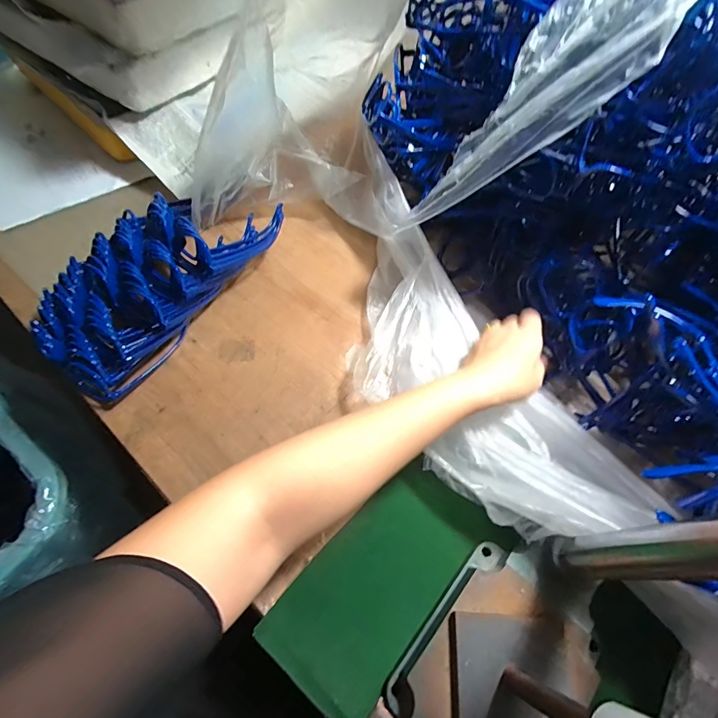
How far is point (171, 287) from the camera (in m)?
0.422
